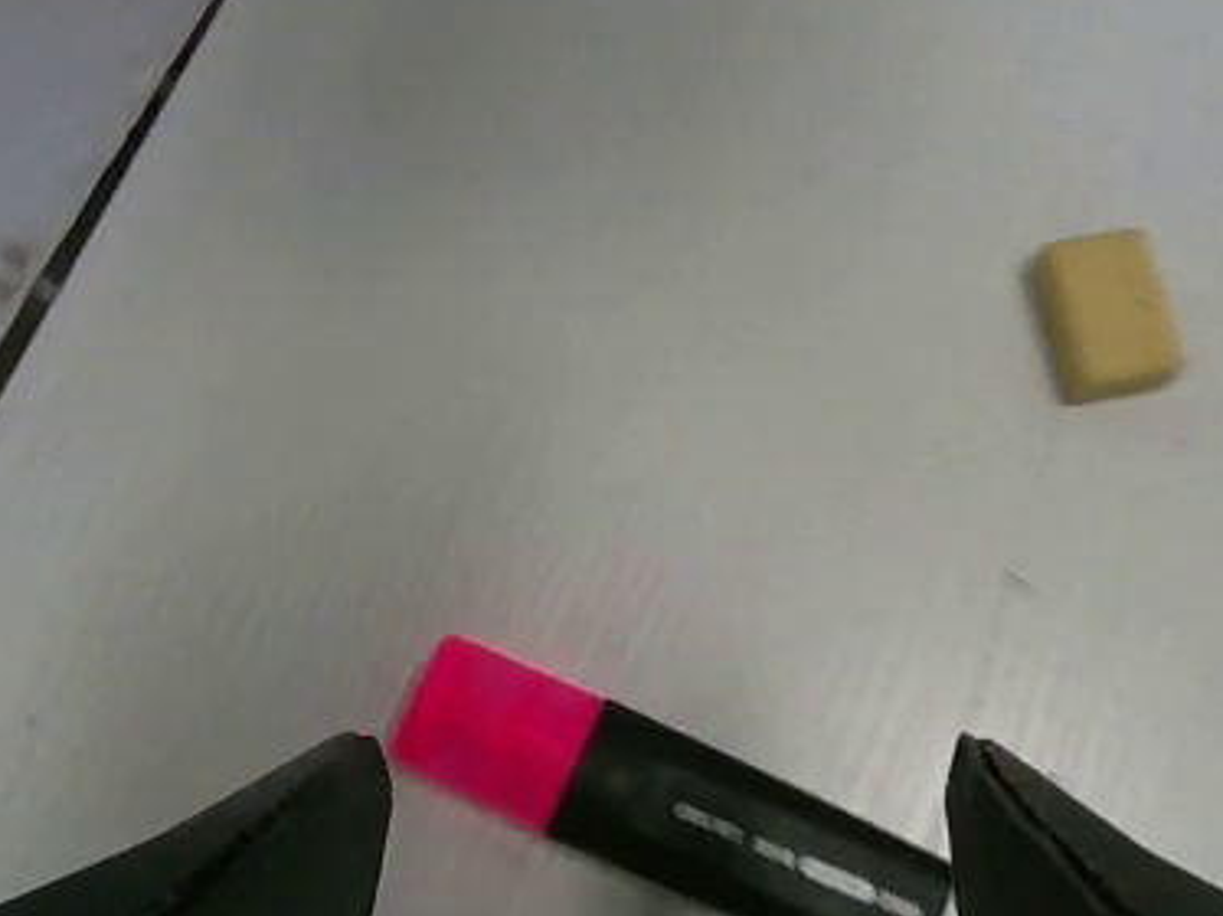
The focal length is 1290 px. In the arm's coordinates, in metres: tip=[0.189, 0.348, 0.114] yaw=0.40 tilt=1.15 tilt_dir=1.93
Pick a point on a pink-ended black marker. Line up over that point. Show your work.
Pink-ended black marker: at (544, 754)
Going straight down, the gripper lands at: (637, 836)
Offset right in the picture: about -0.017 m
Offset up in the picture: about 0.014 m
Picture right, in the arm's axes = (cos(yaw), sin(yaw)) = (cos(0.40), sin(0.40)) = (0.921, 0.389)
Picture up, in the arm's axes = (-sin(yaw), cos(yaw)) = (-0.389, 0.921)
Move = offset right * picture right + offset up * picture up = -0.017 * (0.921, 0.389) + 0.014 * (-0.389, 0.921) = (-0.021, 0.006) m
New position = tip + move = (0.189, 0.348) + (-0.021, 0.006) = (0.168, 0.354) m
Distance to move = sqrt((-0.021)^2 + 0.006^2) = 0.022 m
Lined up before moving (within 0.02 m)? 0.022 >= 0.02, so no
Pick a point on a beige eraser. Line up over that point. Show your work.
Beige eraser: at (1113, 332)
Going straight down, the gripper lands at: (637, 836)
Offset right in the picture: about 0.094 m
Offset up in the picture: about 0.104 m
Picture right, in the arm's axes = (cos(yaw), sin(yaw)) = (cos(0.40), sin(0.40)) = (0.921, 0.389)
Picture up, in the arm's axes = (-sin(yaw), cos(yaw)) = (-0.389, 0.921)
Move = offset right * picture right + offset up * picture up = 0.094 * (0.921, 0.389) + 0.104 * (-0.389, 0.921) = (0.046, 0.132) m
New position = tip + move = (0.189, 0.348) + (0.046, 0.132) = (0.235, 0.480) m
Distance to move = sqrt(0.046^2 + 0.132^2) = 0.140 m
Lined up before moving (within 0.02 m)? 0.140 >= 0.02, so no
